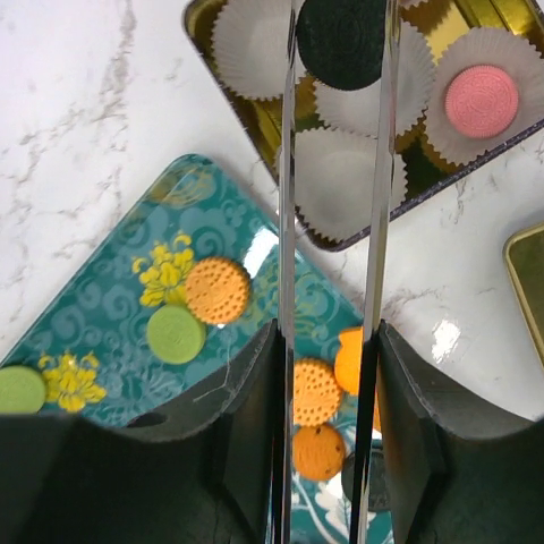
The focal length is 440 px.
**Question:** If you counted objects on each side of the photo's vertical midline, which side's count, right or left, would leave out the pink cookie?
**Answer:** left

**Question:** If you guide a person sharing the camera's view toward the pink cookie by clock directions, with 12 straight ahead, is it closer to 9 o'clock or 3 o'clock?
**Answer:** 3 o'clock

